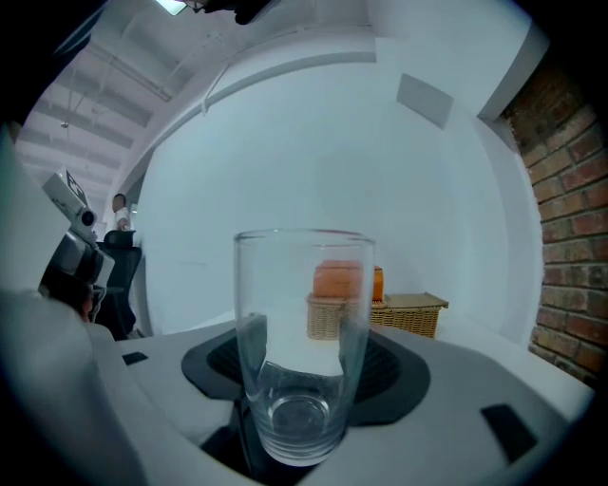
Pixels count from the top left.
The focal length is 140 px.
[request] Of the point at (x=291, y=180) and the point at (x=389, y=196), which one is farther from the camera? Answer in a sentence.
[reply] I'd go with the point at (x=291, y=180).
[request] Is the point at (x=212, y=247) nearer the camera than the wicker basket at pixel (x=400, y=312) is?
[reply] nope
